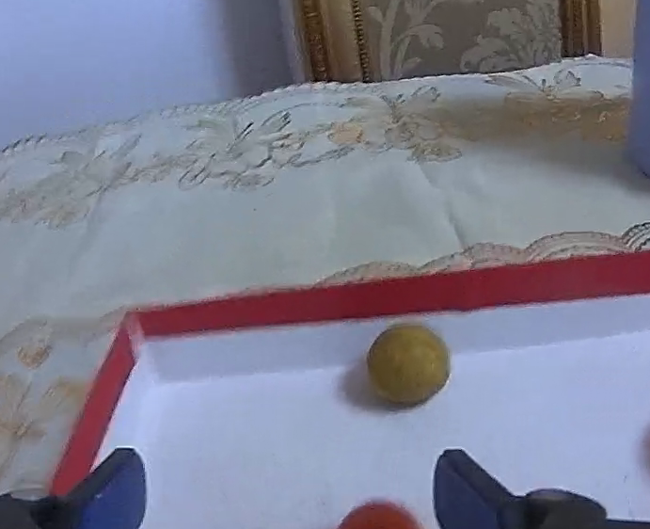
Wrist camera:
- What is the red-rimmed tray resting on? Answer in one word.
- Tablecloth
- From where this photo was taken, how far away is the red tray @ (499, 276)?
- About 10.1 in.
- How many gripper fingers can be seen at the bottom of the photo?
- There are two gripper fingers.
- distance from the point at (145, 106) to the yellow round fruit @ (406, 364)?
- Around 28.7 in.
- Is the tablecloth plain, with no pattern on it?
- No, it has flowers.
